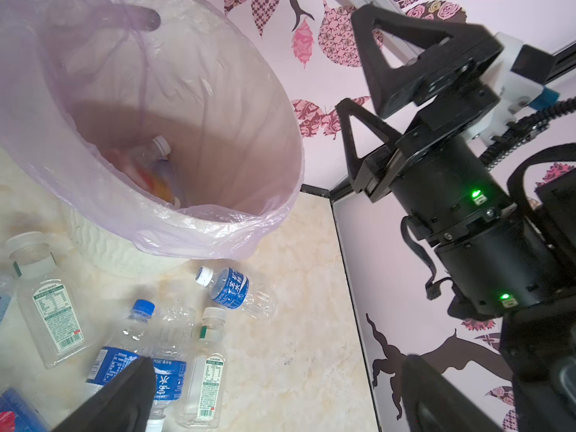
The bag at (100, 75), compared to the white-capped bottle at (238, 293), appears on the left side in the image.
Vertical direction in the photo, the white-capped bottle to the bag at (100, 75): up.
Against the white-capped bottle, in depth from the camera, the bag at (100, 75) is closer.
